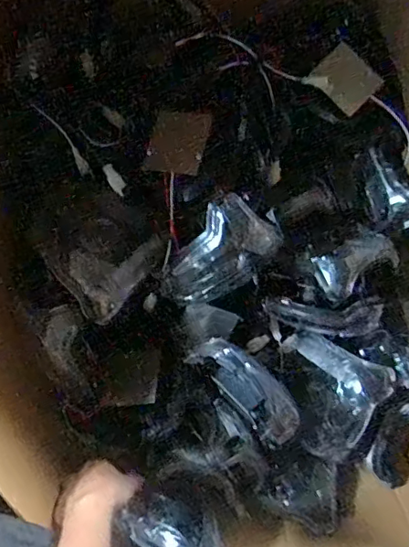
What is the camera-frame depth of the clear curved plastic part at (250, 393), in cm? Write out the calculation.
Edge pixels: (203, 342), (292, 439)
Actual span parallel to the image plane: about 13.7 cm
Span in pixels = sqrt((292 - 203)^2 + (439 - 342)^2) = 132 px
Focal length: about 520 px
Depth = focal length * actual span / span in pixels = 520 * 13.7 / 132 = 54.0 cm
